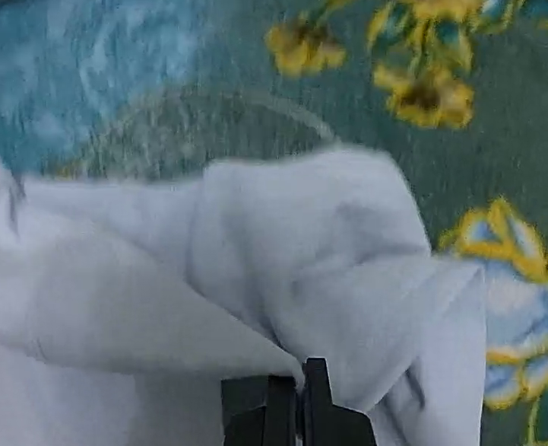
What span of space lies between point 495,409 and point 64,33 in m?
0.264

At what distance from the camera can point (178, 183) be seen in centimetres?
18.8

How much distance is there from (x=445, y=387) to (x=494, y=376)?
0.057m

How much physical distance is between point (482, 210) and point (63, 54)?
203 mm

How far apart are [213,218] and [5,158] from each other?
0.130 meters

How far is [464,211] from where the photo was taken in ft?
0.582

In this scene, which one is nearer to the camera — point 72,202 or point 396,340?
point 396,340

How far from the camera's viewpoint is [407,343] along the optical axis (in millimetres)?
133

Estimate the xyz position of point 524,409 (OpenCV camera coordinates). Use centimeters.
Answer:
(10.9, 8.0, 17.1)

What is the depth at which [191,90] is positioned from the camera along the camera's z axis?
0.191 meters

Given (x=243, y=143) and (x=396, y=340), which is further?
(x=243, y=143)

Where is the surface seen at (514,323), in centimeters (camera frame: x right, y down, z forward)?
(10.0, 4.1, 17.3)

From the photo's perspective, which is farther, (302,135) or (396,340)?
(302,135)

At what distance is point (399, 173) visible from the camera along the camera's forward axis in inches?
6.46

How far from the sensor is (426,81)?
18.1 centimetres

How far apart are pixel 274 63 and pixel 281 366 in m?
0.126

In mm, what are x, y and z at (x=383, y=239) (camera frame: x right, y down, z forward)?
(37, 5, 155)

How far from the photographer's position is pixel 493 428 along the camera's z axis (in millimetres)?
173

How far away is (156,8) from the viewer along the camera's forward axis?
19.4 cm

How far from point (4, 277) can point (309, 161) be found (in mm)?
126

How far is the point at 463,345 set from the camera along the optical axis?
13.6cm
